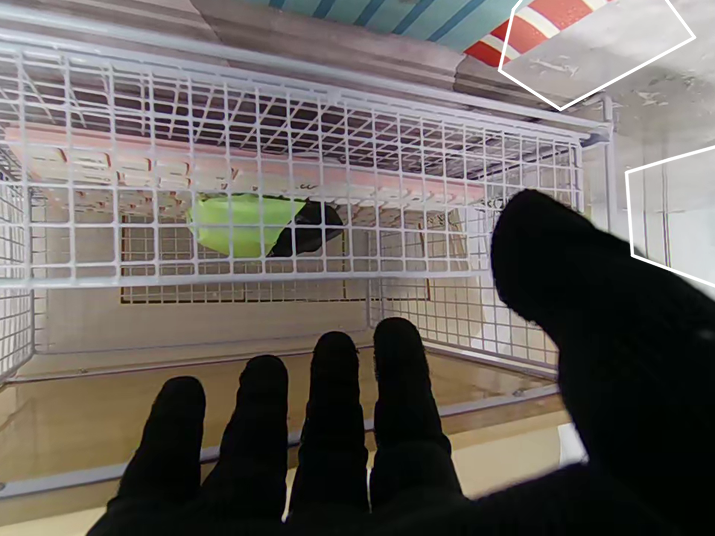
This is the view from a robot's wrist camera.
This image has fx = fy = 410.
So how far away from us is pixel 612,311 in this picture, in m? 0.060m
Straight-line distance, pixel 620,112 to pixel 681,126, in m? 0.064m
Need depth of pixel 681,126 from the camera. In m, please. 0.278m
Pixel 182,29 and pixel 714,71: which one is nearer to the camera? Pixel 182,29
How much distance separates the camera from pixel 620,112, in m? 0.249m
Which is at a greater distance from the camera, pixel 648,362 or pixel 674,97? Pixel 674,97
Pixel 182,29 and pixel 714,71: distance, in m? 0.245m
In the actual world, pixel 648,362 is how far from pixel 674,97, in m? 0.248m
